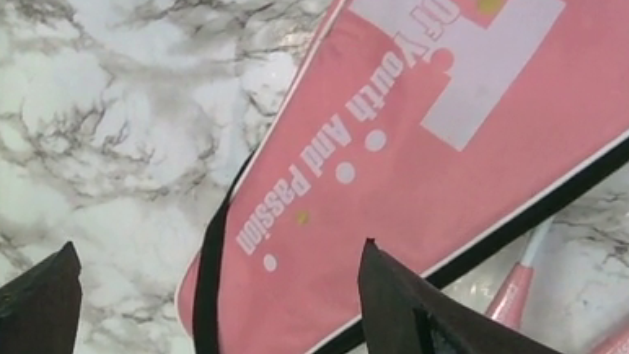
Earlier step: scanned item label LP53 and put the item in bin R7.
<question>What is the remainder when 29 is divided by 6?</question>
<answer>It is 5</answer>
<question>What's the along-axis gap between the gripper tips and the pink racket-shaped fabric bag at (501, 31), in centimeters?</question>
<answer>Around 16.7 centimeters.</answer>
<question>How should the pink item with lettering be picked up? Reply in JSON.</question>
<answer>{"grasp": "pinch an edge", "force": "gentle", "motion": "lift slowly"}</answer>
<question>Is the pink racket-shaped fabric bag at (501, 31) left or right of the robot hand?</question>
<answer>Right.</answer>
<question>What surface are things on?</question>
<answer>They are on a white surface with grey marble-like veins.</answer>
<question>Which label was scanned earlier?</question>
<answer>The label scanned earlier was LP53.</answer>
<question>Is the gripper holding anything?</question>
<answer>Nothing clearly held</answer>
